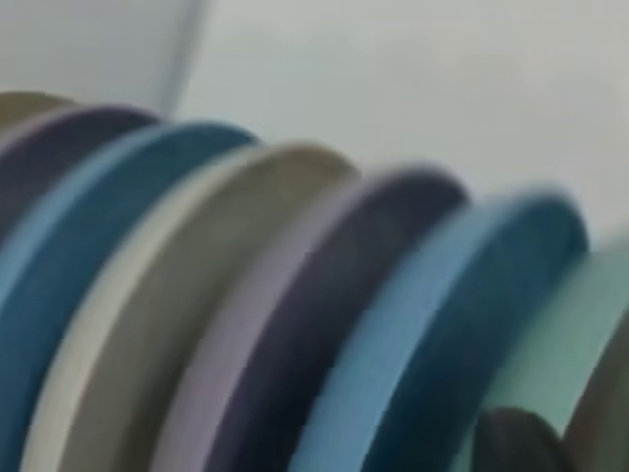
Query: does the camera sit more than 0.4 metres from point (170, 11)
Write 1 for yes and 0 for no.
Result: 1
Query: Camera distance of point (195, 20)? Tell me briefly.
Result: Looks like 0.565 metres.
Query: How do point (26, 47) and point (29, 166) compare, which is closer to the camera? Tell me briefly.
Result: Point (29, 166) is nearer the lens.
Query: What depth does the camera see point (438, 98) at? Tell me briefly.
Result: Close to 0.489 metres.
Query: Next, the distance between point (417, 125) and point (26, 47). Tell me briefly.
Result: That's roughly 0.190 metres.
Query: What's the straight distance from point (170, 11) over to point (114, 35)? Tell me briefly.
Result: Roughly 0.032 metres in a straight line.
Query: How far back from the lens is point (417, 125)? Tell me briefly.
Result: 0.489 metres.
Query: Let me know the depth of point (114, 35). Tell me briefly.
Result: Roughly 0.556 metres.
